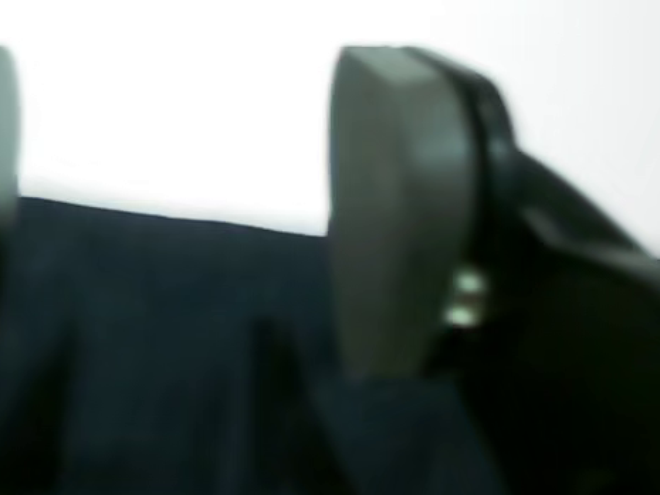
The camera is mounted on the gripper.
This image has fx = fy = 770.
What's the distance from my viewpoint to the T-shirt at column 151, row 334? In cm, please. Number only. 23.4
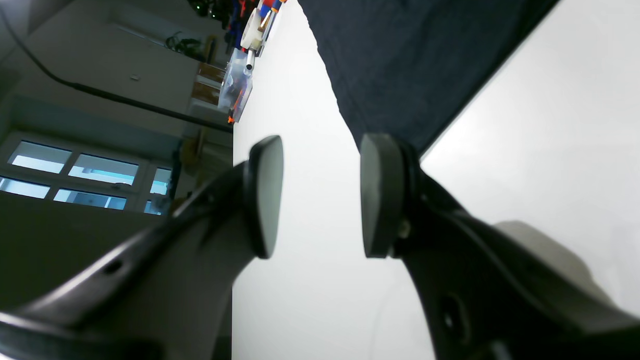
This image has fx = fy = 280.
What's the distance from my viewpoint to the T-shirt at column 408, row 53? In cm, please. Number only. 22.9
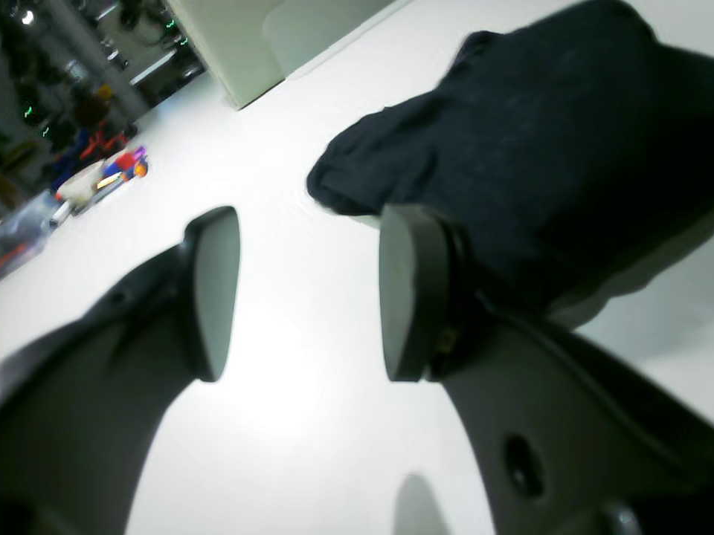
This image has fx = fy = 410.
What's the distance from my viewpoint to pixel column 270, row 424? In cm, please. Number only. 21.8
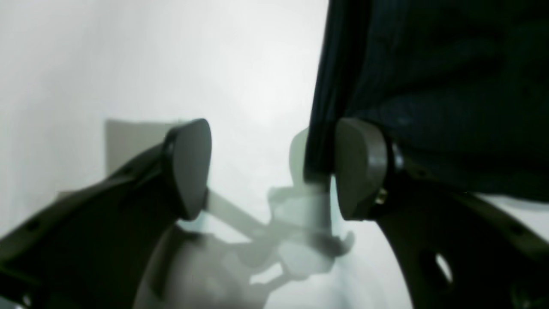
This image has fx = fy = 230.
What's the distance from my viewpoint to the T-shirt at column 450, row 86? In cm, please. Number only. 14.3
